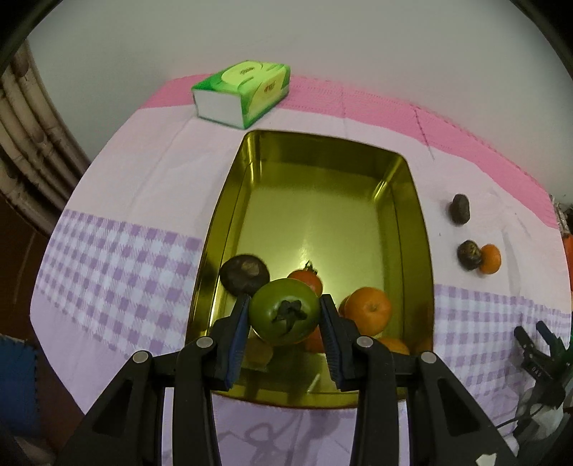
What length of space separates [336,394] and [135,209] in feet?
0.92

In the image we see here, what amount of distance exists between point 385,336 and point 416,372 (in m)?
0.12

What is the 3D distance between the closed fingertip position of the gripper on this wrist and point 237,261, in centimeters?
5.7

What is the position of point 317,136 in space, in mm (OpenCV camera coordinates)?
(33, -109, 206)

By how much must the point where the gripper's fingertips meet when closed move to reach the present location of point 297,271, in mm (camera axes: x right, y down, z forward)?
(9, -13, 38)

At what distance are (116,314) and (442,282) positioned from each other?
13.43 inches

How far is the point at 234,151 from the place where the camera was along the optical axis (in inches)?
10.02

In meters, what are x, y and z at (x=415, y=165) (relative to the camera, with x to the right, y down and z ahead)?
(0.188, -0.113, 0.265)

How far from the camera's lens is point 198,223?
210 millimetres

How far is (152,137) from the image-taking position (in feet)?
0.89

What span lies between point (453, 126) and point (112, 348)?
68.4 centimetres

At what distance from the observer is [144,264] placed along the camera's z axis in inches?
7.40

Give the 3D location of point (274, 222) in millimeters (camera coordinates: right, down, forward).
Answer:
(-11, -20, 212)

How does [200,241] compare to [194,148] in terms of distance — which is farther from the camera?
[194,148]

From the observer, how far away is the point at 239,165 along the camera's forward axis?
7.88 inches

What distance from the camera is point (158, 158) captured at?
0.817 ft

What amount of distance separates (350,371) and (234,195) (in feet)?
0.58

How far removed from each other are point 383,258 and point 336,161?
116mm

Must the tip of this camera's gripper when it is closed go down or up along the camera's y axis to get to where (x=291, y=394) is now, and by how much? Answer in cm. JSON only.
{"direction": "down", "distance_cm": 8.7}

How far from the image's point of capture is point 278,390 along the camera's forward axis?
150mm

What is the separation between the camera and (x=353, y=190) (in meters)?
0.23

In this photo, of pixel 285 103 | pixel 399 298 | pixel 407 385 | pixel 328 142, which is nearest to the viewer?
pixel 407 385

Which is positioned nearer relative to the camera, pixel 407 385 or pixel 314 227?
pixel 407 385

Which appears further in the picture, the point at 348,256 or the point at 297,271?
the point at 348,256

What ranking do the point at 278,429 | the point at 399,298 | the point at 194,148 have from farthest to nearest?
the point at 194,148 > the point at 399,298 > the point at 278,429

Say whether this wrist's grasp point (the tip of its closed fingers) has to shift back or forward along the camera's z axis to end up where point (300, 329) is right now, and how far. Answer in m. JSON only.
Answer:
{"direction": "back", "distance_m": 0.032}

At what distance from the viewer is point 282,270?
19.3 cm
